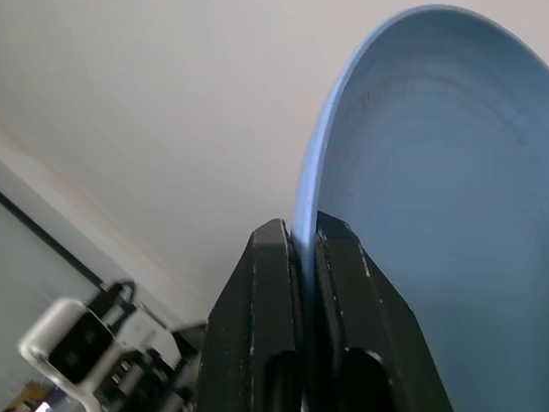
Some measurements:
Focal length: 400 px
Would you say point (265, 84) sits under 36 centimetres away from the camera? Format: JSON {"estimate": false}
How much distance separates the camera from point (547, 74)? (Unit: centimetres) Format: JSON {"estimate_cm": 17.4}
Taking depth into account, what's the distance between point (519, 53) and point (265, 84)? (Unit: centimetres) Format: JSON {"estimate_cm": 63.1}
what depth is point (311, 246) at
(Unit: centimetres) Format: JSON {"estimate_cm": 8.0}
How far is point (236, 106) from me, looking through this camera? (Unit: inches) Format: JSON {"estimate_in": 32.2}
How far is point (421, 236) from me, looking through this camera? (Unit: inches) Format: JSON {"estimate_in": 5.7}
